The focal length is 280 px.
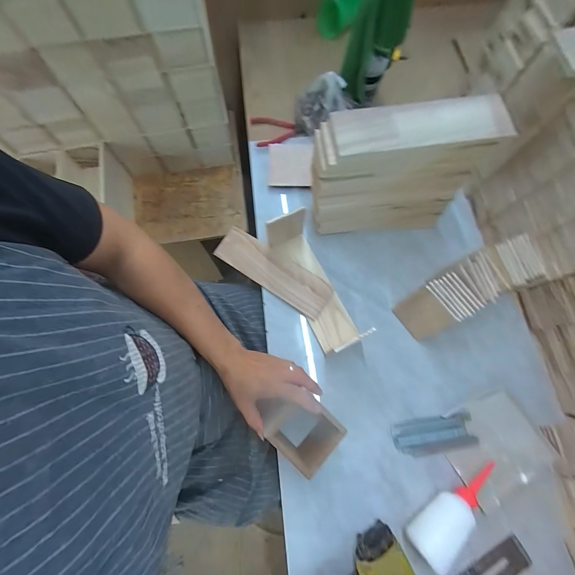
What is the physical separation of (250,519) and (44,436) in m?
0.42

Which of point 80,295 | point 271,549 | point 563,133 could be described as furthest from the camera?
point 271,549

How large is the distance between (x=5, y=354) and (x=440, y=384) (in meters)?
0.57

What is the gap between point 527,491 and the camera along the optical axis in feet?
1.48

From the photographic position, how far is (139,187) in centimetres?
88.0

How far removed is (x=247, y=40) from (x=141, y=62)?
1.350 feet

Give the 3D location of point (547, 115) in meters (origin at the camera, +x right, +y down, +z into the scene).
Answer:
(0.387, -0.256, 0.417)

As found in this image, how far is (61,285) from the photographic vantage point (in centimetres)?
20.9

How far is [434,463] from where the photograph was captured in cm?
46.5

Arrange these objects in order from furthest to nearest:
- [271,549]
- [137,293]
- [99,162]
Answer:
[271,549] > [99,162] > [137,293]

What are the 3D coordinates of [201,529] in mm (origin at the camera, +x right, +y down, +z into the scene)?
(-311, 873, 1010)

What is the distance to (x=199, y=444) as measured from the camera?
436 mm

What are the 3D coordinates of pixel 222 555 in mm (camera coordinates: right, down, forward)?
(-231, 949, 989)

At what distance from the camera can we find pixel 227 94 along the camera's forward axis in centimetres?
119.0

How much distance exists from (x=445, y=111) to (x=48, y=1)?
0.72 m

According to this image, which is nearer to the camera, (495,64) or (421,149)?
(421,149)

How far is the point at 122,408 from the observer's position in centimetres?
23.8

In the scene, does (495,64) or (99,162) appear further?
(99,162)

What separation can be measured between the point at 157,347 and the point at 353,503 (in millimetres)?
407

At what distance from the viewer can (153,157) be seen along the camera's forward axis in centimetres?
83.6

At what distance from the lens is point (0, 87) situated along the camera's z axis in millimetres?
615

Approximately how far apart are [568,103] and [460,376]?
43.7 cm

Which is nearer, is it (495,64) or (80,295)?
(80,295)
